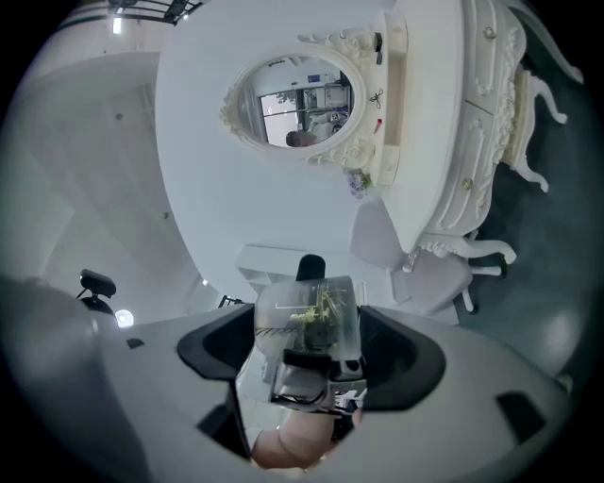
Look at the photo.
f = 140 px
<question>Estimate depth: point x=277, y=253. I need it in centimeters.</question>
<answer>127.6 centimetres</answer>
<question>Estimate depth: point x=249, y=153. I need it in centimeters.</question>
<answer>73.3 centimetres</answer>
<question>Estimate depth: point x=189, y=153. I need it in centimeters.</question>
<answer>77.2 centimetres</answer>
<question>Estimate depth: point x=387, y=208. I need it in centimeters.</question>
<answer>63.5 centimetres</answer>
